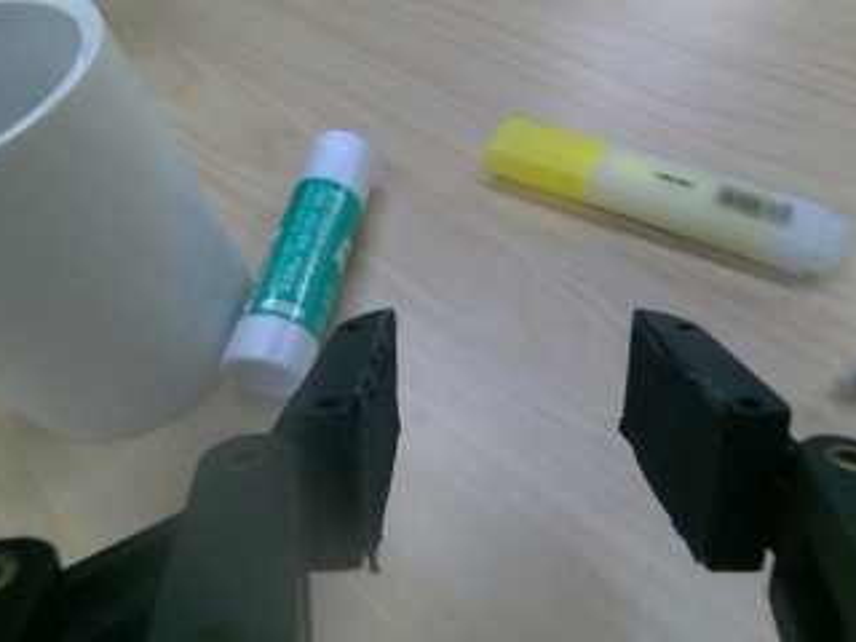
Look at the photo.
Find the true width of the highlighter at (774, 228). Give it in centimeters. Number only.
2
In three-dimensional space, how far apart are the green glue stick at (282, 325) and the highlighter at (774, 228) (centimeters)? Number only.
15
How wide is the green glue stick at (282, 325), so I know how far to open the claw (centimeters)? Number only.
2
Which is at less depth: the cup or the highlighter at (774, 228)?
cup
